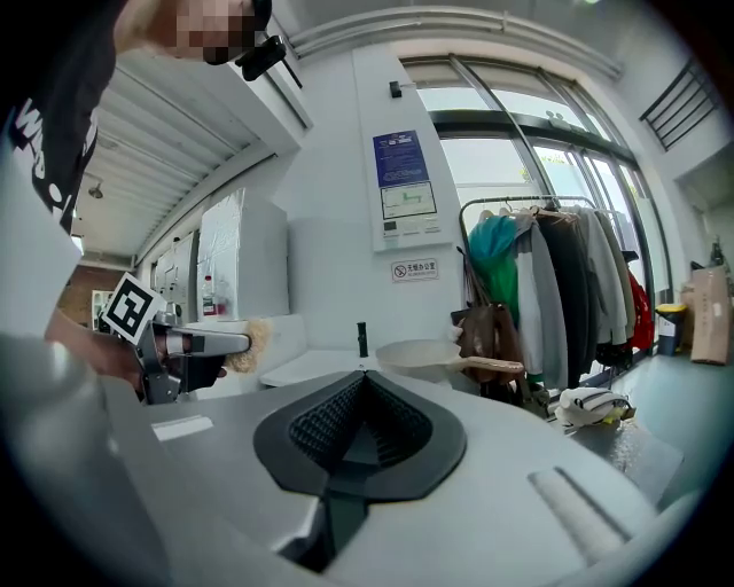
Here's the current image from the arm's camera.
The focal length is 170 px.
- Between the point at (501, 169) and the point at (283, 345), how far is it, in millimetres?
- 2115mm
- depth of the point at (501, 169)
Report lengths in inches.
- 43.9in
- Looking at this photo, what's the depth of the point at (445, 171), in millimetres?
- 868mm
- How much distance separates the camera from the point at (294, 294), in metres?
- 1.059m
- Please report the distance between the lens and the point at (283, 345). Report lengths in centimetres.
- 81.0cm
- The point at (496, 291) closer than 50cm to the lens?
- No
